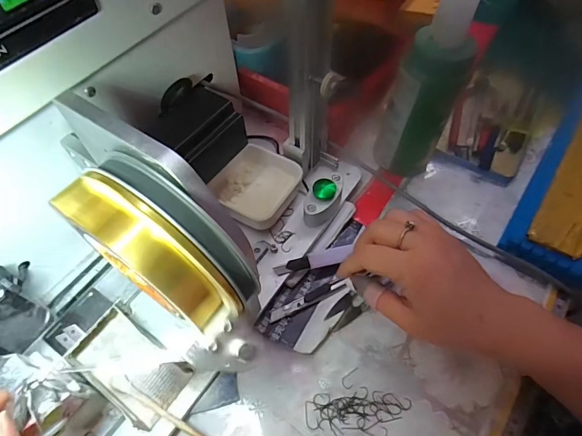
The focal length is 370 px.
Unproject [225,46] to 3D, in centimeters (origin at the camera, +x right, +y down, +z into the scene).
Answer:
(-6.7, -17.7, 38.4)

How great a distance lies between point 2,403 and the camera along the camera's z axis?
0.585 ft

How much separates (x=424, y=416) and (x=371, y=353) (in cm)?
6.1

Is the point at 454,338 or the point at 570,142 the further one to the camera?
the point at 570,142

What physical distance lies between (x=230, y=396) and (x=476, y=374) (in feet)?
0.68

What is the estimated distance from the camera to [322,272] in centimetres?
36.4

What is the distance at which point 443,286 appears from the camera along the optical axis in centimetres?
25.1

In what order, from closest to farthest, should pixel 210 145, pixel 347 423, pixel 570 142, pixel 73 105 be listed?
1. pixel 73 105
2. pixel 347 423
3. pixel 210 145
4. pixel 570 142

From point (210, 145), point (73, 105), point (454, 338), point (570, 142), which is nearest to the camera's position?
point (73, 105)

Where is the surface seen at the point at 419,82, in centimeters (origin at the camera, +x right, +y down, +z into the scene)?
(11.6, -12.2, 33.6)

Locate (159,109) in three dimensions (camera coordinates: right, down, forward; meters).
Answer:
(-0.117, -0.097, 0.333)

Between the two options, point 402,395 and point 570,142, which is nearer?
point 402,395

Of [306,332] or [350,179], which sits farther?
[350,179]

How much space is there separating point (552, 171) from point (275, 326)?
33.1 cm

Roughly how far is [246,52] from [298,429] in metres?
0.38

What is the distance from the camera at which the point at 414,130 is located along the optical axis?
1.235 ft

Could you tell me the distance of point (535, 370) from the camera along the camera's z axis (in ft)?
0.91

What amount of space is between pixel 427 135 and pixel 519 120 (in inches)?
6.09

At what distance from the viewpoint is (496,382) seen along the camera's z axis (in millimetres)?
310

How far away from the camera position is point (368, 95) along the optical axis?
418 mm

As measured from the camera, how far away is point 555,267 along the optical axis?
342 mm

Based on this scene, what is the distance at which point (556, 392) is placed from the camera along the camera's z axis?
0.28 metres

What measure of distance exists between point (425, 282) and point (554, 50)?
1.684ft
